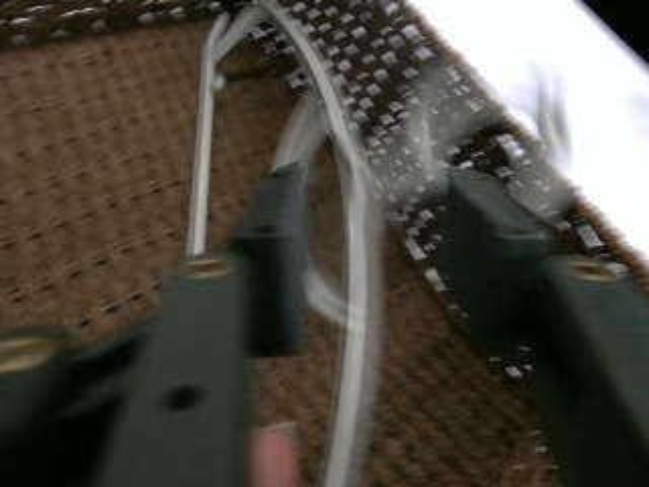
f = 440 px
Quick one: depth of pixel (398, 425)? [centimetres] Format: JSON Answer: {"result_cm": 23.3}
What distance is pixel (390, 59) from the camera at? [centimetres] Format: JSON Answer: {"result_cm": 24.2}
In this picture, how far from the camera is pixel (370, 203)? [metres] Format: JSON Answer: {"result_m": 0.300}
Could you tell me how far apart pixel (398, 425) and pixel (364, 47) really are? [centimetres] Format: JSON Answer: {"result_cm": 21.2}
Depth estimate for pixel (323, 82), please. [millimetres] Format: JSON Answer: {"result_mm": 296}
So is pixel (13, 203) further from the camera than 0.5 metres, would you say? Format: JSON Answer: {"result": false}
